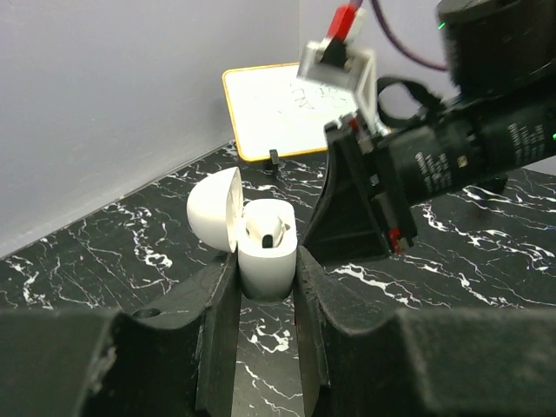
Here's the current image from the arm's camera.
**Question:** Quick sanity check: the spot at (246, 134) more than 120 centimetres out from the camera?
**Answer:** no

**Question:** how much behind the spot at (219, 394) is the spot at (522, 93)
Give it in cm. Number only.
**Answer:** 12.1

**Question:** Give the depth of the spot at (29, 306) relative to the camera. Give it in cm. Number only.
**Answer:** 40.1

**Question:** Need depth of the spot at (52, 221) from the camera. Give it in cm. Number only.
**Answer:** 52.4

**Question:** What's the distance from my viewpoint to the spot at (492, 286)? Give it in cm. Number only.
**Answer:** 38.7

